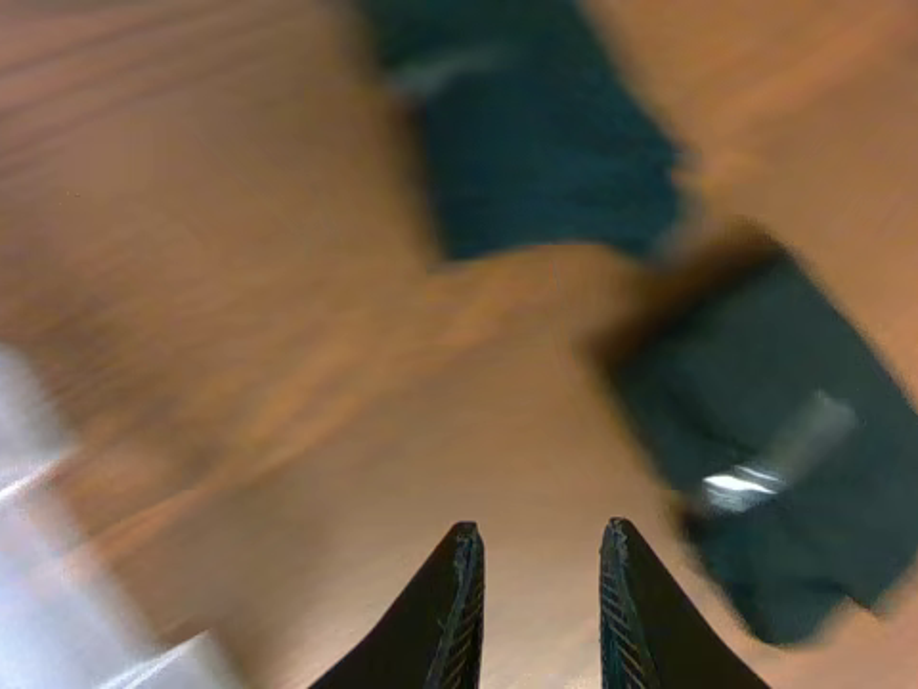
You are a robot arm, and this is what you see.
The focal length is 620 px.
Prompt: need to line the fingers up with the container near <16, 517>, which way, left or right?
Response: Left.

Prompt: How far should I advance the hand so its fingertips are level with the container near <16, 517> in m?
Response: 0.147 m.

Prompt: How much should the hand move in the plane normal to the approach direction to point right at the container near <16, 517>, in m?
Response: Left: 0.240 m, down: 0.117 m.

